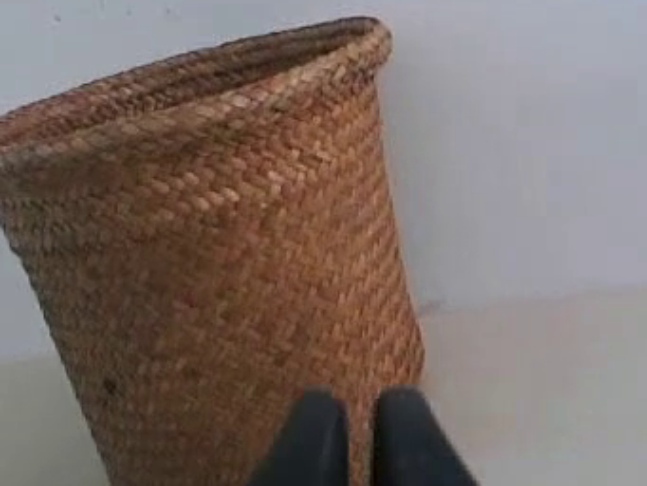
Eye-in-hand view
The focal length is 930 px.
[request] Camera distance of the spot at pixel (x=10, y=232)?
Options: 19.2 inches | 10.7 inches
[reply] 19.2 inches
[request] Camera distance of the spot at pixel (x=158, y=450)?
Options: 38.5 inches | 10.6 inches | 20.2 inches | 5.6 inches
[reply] 20.2 inches
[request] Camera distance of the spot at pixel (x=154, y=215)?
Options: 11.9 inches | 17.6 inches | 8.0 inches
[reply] 17.6 inches
